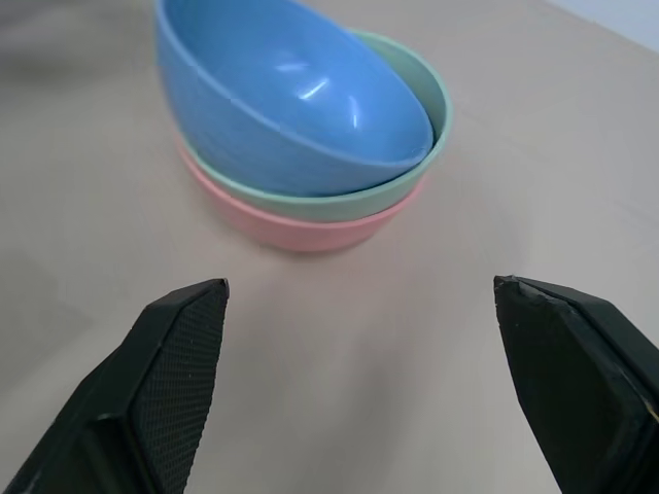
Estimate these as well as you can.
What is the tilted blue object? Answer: It is a smooth, shiny blue bowl.
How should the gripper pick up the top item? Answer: Pinch it gently by its raised rim and lift slowly, so the ones underneath stay put.
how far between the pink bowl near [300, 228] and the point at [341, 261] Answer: 6.0 cm.
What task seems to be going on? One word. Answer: Stacking
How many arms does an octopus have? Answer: Eight arms
